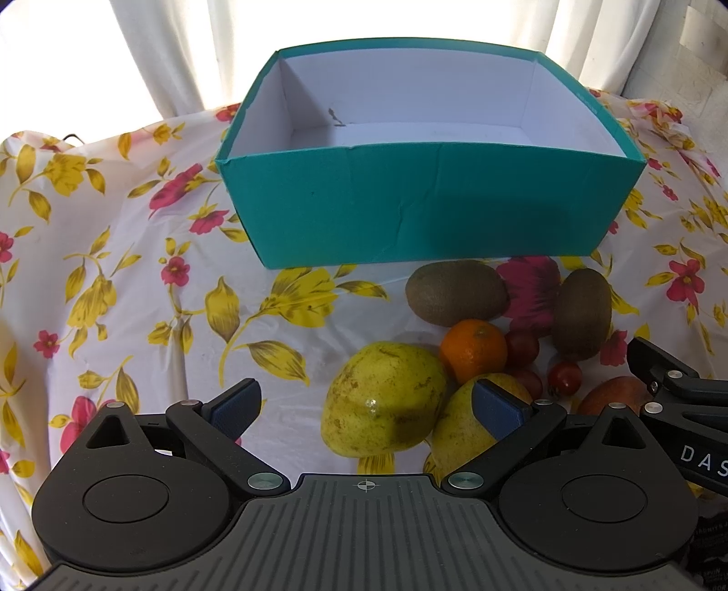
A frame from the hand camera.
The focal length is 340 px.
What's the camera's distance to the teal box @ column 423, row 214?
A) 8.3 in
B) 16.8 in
A
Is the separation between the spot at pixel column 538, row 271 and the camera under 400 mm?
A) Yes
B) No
A
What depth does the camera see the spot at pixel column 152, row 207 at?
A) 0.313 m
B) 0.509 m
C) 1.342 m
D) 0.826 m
A
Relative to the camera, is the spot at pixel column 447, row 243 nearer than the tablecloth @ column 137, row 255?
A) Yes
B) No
A
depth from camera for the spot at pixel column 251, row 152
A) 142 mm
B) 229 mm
B
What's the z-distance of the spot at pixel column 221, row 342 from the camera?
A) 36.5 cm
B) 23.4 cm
B
